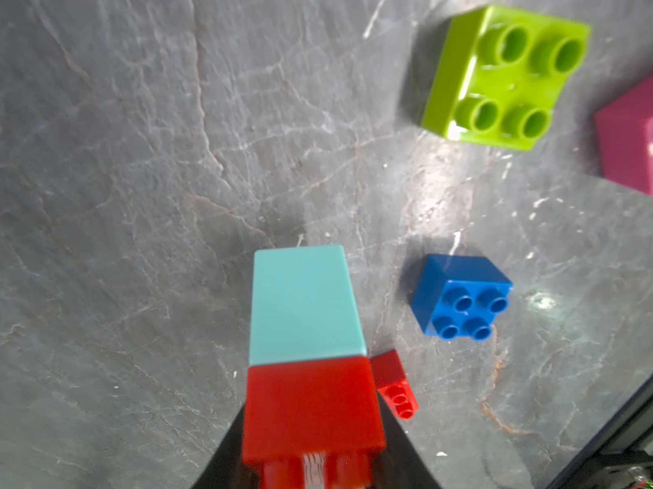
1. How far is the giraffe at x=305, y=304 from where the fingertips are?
3.5 cm
